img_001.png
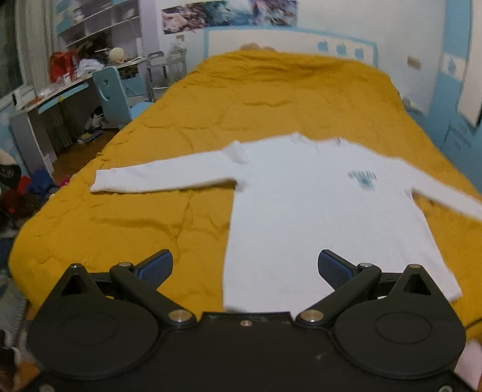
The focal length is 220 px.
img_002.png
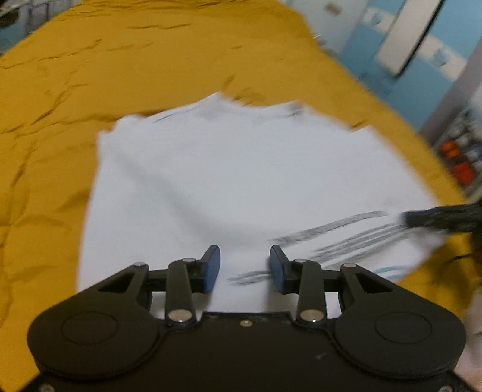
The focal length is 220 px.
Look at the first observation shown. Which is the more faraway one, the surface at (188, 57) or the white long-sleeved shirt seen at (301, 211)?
surface at (188, 57)
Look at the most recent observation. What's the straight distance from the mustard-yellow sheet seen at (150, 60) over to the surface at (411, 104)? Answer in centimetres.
177.4
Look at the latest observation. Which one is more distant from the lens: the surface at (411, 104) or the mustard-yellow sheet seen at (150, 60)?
surface at (411, 104)
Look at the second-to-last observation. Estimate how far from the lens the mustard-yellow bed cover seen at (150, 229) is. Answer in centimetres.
43.7
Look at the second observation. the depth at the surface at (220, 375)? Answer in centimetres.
3.9
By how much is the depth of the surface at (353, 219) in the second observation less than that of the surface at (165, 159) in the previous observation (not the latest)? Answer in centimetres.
44.3
